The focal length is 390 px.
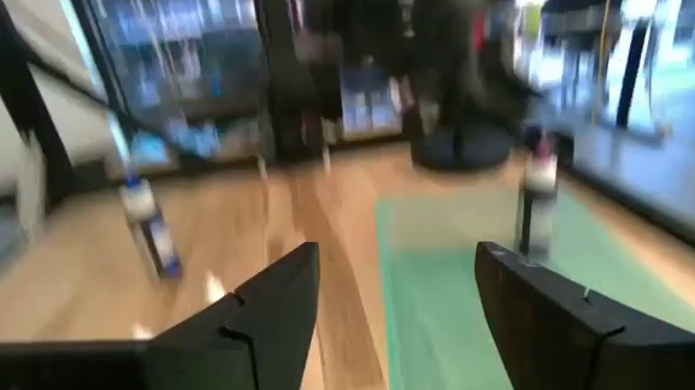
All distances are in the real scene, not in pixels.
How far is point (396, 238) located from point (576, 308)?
38.1 centimetres

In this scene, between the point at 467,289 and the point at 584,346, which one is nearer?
the point at 584,346

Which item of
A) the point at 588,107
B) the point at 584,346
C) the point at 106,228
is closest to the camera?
the point at 584,346

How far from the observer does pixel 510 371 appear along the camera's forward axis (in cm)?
8.6

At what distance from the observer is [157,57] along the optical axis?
2758mm

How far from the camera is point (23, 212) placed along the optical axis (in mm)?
559

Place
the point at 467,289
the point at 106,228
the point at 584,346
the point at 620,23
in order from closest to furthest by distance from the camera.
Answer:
the point at 584,346 → the point at 467,289 → the point at 106,228 → the point at 620,23

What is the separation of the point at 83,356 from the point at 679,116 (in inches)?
164.94

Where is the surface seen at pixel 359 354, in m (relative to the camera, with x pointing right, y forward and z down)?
(0.010, 0.308, 0.126)

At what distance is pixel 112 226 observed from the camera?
546mm

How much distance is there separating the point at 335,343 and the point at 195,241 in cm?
25.3

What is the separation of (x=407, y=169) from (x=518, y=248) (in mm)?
256

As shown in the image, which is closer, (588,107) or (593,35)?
(593,35)

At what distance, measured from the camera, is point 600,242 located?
15.50 inches

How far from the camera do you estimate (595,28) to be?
9.508ft

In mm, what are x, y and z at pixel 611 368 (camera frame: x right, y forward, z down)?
(38, 55, 25)

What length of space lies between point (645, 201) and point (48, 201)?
0.814 meters

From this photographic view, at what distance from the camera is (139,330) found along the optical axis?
360 millimetres

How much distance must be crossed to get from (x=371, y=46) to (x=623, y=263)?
12.55 inches

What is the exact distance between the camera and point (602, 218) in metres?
0.430

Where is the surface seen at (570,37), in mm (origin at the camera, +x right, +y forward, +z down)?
(1816, 3052, -1279)

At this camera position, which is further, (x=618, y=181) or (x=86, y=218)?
(x=86, y=218)

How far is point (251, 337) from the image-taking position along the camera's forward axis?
2.37 inches
